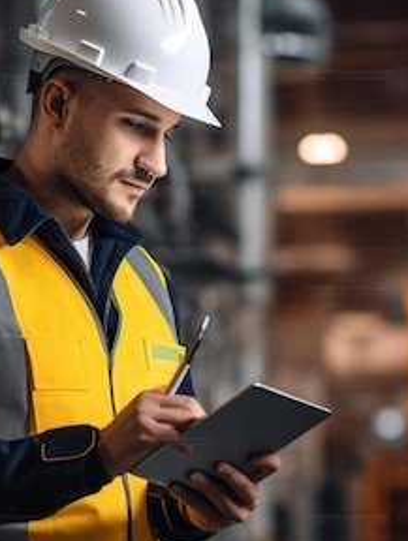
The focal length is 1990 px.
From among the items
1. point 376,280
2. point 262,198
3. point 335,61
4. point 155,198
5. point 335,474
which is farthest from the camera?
point 376,280

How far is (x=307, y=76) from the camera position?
1927 cm

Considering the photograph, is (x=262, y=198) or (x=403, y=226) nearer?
(x=262, y=198)

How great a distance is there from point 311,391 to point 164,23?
61.9 feet

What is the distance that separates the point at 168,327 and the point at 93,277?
161mm

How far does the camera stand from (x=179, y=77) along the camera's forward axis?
2.27 meters

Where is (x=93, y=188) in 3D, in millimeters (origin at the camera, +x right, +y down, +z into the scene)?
(-117, -86, 2105)

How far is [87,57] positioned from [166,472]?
48 centimetres

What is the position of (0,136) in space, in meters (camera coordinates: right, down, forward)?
(-0.42, -0.28, 4.17)

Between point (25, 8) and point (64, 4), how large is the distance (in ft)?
7.79

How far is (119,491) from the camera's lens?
210 centimetres

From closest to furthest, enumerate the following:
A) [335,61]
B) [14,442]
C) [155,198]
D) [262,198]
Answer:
[14,442] < [155,198] < [262,198] < [335,61]

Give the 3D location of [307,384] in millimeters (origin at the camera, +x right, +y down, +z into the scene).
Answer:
(1114, 1225, 21483)

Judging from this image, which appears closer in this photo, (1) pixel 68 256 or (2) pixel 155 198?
(1) pixel 68 256

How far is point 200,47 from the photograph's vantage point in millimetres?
2325

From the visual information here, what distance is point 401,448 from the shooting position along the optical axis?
22.7 metres

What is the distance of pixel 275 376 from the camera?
2014 centimetres

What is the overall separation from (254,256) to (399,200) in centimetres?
1185

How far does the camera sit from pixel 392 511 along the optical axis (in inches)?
784

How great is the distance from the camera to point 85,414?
208cm

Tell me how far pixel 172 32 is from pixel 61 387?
0.46 m

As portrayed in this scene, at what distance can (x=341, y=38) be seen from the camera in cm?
2039

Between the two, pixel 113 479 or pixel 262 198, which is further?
pixel 262 198
